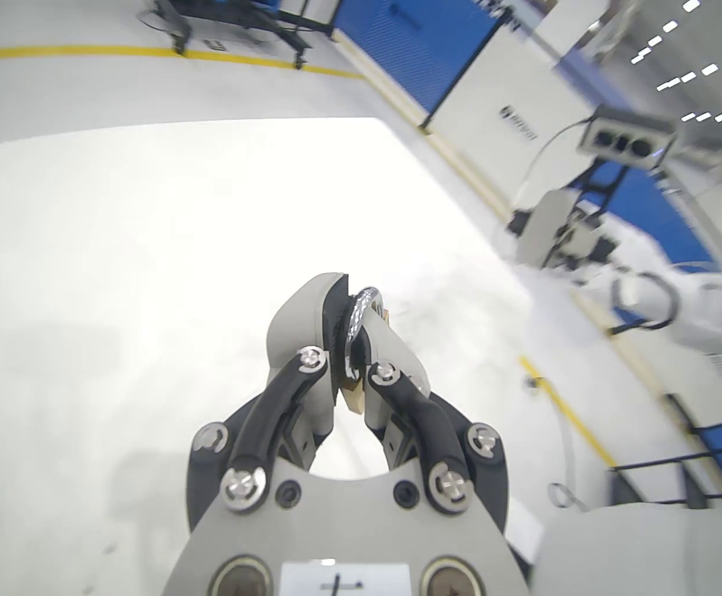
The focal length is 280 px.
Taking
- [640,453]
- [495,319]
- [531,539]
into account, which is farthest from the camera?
[640,453]

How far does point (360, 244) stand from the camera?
16.65 inches

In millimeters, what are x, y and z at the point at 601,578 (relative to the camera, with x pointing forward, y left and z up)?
(277, -272, -315)

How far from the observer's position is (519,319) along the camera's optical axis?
0.59 meters

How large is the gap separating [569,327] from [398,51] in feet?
10.08

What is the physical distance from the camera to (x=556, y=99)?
2.28 meters

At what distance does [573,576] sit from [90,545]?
47.9 centimetres

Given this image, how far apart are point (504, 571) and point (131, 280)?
0.30 metres

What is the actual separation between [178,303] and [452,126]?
3271mm

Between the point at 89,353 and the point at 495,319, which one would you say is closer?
the point at 89,353

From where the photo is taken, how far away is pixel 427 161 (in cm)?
260.3

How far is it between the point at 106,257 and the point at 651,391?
14.540 feet

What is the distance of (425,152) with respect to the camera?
2.69 metres

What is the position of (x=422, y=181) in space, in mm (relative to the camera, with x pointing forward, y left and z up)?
(652, -142, 271)

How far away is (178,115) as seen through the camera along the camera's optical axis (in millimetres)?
1283

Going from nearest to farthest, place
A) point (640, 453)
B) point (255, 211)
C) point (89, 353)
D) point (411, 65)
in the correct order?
1. point (89, 353)
2. point (255, 211)
3. point (640, 453)
4. point (411, 65)

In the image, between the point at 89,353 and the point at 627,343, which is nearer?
the point at 89,353

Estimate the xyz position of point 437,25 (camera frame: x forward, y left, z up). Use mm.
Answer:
(2432, -695, 2481)

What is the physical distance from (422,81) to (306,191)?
3127mm

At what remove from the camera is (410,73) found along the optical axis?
2746 millimetres

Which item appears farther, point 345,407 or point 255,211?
point 255,211

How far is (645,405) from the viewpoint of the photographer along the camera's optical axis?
102.39 inches

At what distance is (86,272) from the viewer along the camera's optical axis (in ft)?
0.71
